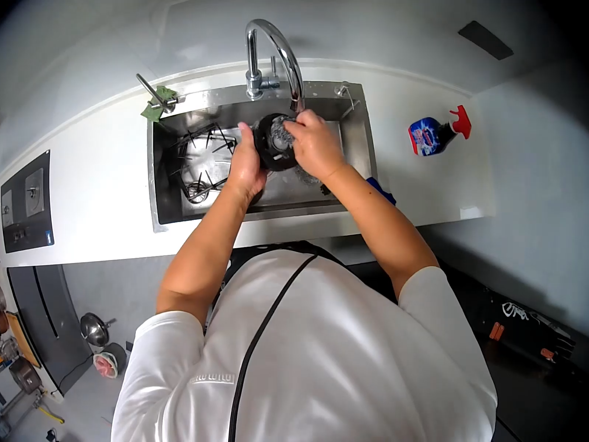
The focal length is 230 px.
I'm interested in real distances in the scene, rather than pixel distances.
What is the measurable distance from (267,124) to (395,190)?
48.0 cm

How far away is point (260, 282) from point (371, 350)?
211mm

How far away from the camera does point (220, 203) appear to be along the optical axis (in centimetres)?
39.5

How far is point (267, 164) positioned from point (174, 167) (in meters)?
0.520

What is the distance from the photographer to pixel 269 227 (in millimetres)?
660

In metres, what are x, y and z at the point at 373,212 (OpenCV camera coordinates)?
(0.133, -0.015, 0.364)

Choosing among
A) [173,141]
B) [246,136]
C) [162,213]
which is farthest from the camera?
[173,141]

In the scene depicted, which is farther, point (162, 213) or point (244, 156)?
point (162, 213)

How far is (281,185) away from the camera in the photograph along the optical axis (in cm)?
86.5

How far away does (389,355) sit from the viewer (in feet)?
0.612

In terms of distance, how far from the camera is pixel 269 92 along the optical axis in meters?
0.634

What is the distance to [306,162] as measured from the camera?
0.420 m

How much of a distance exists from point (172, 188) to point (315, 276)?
0.680 meters

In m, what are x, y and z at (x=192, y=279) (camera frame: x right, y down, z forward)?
(-0.164, 0.094, 0.329)

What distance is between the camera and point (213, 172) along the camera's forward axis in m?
0.829

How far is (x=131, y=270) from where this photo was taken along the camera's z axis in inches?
50.47

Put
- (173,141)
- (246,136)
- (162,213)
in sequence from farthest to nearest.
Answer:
(173,141) > (162,213) > (246,136)

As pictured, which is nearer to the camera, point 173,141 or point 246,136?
point 246,136

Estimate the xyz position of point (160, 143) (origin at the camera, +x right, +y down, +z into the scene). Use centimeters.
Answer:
(-46.1, -27.9, 65.7)

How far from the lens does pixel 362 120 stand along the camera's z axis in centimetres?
69.4

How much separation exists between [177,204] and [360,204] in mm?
685

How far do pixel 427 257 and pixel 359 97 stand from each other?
60.4cm
